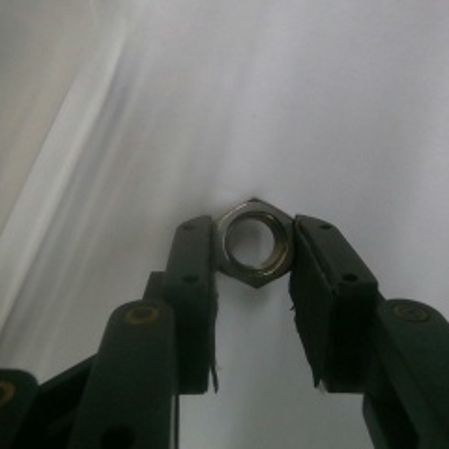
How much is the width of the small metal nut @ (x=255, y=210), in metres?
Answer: Approximately 0.017 metres.
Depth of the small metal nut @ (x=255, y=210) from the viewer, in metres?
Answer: Approximately 0.093 metres.
